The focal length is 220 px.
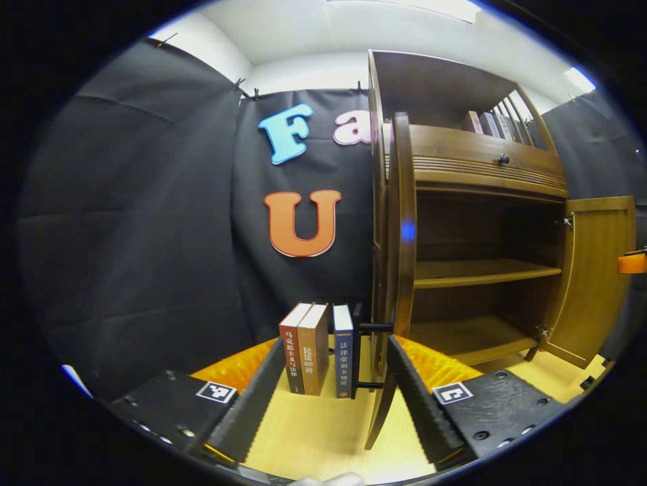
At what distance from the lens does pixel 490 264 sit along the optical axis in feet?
1.694

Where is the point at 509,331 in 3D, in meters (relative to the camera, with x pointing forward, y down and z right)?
(0.479, 0.355, 0.644)

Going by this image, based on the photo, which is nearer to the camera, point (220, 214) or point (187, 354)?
point (187, 354)

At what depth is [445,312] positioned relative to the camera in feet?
2.284

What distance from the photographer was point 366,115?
79.0 cm

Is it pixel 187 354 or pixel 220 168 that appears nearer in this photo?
pixel 187 354

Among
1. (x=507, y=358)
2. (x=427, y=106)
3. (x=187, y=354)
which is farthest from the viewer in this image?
(x=427, y=106)

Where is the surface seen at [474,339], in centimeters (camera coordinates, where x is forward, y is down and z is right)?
(51.1, 36.4, 48.9)

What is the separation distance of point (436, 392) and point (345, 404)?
52.5 centimetres

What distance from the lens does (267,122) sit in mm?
832

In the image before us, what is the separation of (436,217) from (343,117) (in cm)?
63.5

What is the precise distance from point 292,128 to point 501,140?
811 mm

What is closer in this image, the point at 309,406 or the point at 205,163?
the point at 309,406

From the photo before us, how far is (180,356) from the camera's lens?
1.656ft

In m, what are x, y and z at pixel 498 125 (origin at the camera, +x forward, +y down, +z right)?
(0.466, -0.494, 0.612)

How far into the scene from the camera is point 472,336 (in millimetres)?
535

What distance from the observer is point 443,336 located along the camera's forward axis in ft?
1.900

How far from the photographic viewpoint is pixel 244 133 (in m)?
0.822

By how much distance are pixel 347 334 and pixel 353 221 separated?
549mm

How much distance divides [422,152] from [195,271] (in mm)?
752

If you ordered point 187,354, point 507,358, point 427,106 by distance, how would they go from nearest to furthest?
point 507,358 < point 187,354 < point 427,106

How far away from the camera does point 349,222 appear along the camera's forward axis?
2.781 feet

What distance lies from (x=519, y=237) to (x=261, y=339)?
4.007 feet
